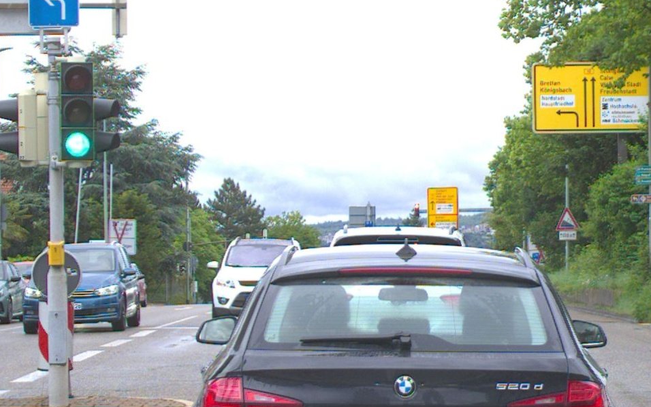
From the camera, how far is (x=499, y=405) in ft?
28.7

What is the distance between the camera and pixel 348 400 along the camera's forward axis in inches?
346

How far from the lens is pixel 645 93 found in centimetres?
6705

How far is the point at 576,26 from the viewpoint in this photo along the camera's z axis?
184 feet

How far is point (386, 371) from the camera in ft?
29.0

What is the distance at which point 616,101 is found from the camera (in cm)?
6708

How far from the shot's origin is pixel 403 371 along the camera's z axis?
8855 millimetres

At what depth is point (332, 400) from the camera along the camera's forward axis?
8.78m

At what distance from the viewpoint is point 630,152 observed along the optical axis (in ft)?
228
